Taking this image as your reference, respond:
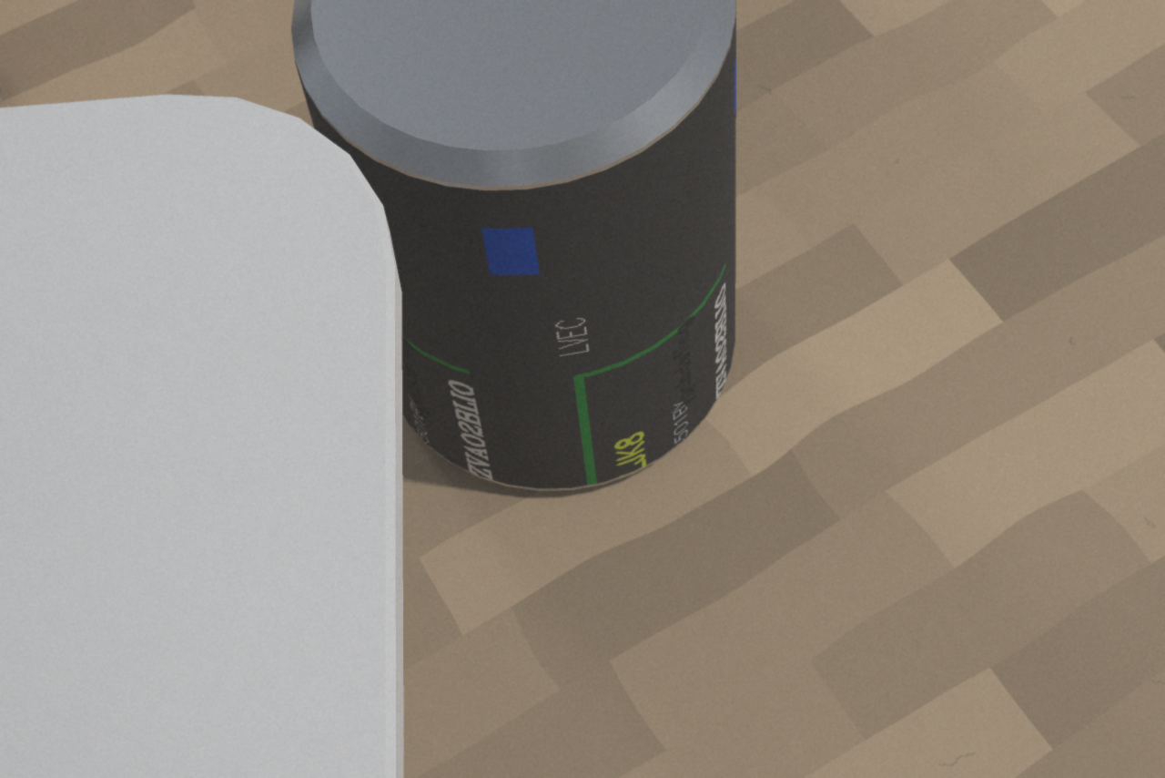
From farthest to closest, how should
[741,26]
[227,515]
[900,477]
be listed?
1. [741,26]
2. [900,477]
3. [227,515]

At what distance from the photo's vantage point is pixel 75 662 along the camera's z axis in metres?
0.22

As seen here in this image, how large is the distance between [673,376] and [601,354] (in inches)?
0.98

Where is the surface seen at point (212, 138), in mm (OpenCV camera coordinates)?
(-48, -33, 259)

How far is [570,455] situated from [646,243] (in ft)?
0.21

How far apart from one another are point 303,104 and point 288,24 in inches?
0.98

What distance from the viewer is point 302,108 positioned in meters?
0.46

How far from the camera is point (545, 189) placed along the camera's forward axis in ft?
1.03

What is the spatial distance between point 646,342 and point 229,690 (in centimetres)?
15.6

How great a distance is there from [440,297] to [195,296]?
100 millimetres

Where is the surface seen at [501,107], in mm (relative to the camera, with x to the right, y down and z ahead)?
(-13, -45, 315)

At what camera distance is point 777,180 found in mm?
439

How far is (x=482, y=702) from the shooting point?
381mm

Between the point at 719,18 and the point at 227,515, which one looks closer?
the point at 227,515

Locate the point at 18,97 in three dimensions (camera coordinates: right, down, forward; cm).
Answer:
(-13.2, -6.8, 46.6)

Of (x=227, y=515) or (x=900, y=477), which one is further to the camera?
(x=900, y=477)

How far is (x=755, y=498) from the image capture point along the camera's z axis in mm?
400

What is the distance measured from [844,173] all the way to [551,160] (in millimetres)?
144

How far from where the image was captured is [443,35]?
0.32 m

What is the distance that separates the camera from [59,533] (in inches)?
9.10

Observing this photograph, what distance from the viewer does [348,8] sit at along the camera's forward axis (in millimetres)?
327

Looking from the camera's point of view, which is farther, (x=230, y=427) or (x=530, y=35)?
(x=530, y=35)

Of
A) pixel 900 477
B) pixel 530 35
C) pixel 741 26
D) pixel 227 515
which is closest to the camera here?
pixel 227 515
